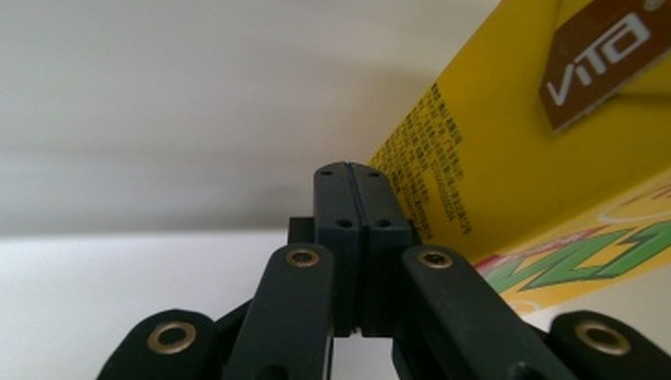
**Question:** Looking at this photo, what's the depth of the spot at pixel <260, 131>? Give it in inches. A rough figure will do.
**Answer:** The spot at pixel <260, 131> has a depth from the camera of 5 inches.

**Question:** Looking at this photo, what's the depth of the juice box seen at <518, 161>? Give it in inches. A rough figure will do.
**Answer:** The juice box seen at <518, 161> has a depth from the camera of 3 inches.

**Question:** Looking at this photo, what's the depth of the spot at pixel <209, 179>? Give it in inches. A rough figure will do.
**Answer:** The spot at pixel <209, 179> has a depth from the camera of 5 inches.

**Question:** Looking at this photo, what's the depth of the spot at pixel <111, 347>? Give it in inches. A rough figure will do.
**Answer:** The spot at pixel <111, 347> has a depth from the camera of 4 inches.

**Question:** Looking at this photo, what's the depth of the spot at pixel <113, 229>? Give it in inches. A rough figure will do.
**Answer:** The spot at pixel <113, 229> has a depth from the camera of 4 inches.

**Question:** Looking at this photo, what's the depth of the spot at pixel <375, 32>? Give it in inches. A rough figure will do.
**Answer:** The spot at pixel <375, 32> has a depth from the camera of 4 inches.

